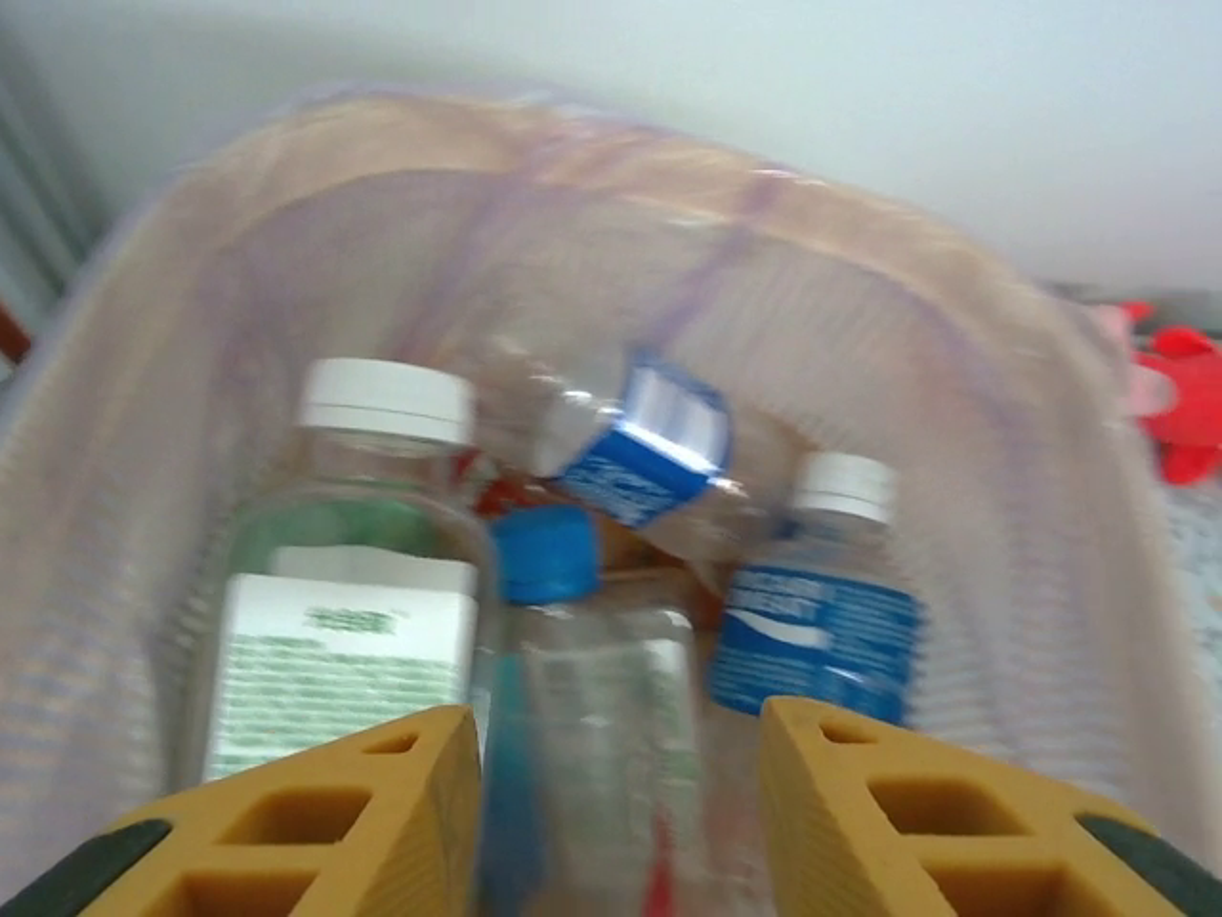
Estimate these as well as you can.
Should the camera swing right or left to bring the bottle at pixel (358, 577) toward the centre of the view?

Left.

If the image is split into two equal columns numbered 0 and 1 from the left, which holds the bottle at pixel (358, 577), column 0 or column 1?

Column 0.

